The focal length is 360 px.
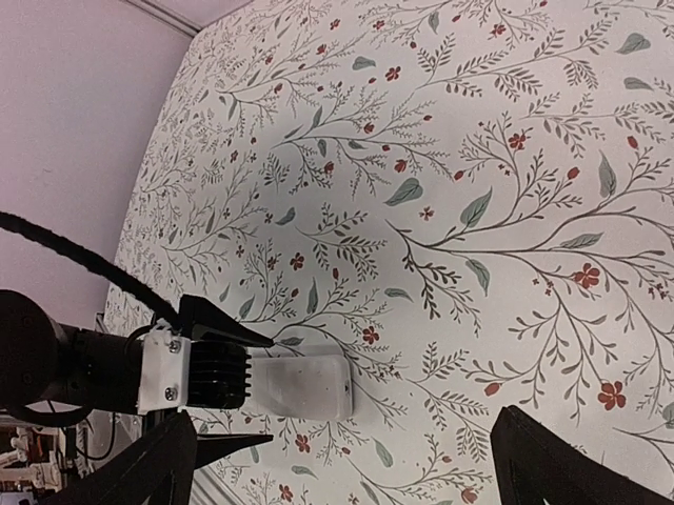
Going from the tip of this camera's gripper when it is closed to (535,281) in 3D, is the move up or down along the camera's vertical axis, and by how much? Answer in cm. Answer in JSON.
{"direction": "up", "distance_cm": 3.3}

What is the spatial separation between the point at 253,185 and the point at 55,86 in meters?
0.586

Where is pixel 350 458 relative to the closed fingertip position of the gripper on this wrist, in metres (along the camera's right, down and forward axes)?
(0.008, 0.116, 0.166)

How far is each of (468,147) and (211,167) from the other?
1.180 ft

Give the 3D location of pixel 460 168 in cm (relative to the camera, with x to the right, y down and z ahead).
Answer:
(9.0, -6.1, 25.2)

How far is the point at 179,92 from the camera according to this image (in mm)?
650

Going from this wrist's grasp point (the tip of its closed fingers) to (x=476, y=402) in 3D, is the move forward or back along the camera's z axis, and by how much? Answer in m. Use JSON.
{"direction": "forward", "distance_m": 0.119}

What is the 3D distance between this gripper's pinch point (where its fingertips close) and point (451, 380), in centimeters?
15.7

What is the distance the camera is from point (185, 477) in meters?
0.084

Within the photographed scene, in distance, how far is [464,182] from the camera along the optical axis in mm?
248

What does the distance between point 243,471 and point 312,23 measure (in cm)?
55.0

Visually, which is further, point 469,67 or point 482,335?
point 469,67

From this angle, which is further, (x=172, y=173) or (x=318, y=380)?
(x=172, y=173)

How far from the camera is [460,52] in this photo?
0.878 ft

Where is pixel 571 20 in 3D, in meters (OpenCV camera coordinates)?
(0.188, -0.186, 0.207)

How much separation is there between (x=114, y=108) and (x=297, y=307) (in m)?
0.684

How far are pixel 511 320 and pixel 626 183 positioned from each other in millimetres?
118

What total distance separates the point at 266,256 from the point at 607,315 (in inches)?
12.00

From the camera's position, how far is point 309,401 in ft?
0.909

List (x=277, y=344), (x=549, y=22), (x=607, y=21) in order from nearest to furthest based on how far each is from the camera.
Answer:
(x=607, y=21) → (x=549, y=22) → (x=277, y=344)

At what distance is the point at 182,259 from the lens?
0.477 metres

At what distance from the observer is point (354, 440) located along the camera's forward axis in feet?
0.855

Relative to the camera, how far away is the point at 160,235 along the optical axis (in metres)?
0.546

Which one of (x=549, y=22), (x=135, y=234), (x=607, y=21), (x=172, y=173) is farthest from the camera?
(x=135, y=234)

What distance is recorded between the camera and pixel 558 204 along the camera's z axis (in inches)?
8.00

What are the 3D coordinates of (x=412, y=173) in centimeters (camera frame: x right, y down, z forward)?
(5.8, -6.2, 27.7)
